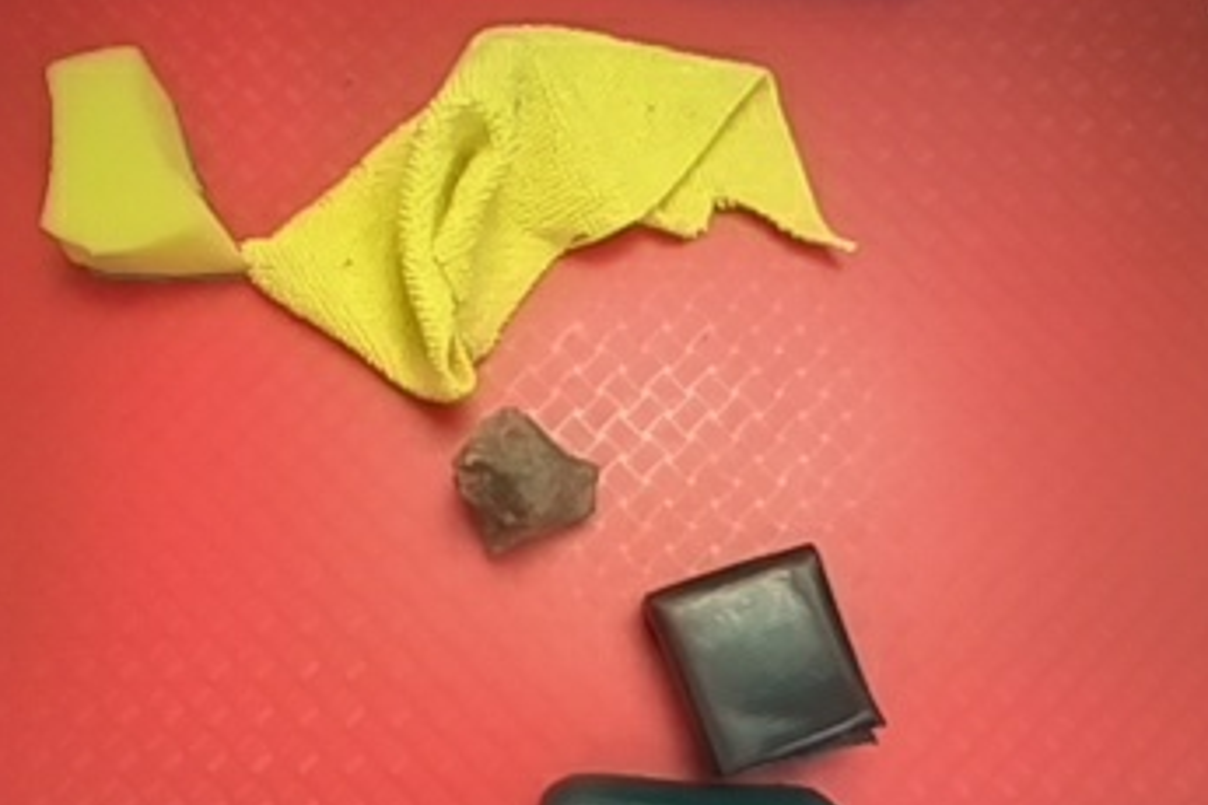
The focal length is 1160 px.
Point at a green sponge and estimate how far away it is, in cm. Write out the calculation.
Pixel: (120, 176)
Endpoints: (44, 215), (187, 149)
Apparent size = √((187 - 44)² + (215 - 149)²) = 157 px
True size ≈ 4.6 cm
Depth = focal length × true size / apparent size = 1160 × 4.6 / 157 = 34.0 cm
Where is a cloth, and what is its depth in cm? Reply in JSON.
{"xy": [519, 183], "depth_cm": 33.6}
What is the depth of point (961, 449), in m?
0.340
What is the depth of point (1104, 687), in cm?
33.3
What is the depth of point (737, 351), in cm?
34.2
